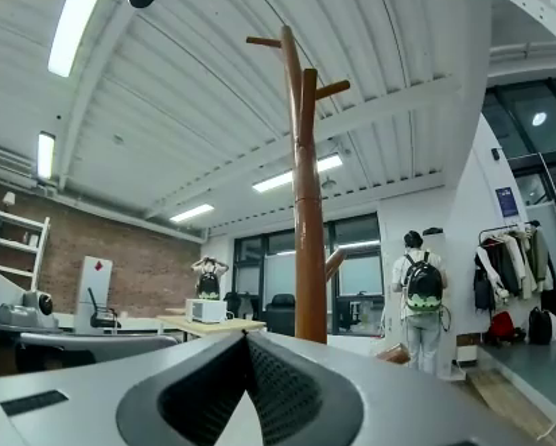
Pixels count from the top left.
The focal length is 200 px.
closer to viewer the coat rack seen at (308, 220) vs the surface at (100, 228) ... coat rack seen at (308, 220)
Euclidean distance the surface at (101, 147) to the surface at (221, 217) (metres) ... 3.02
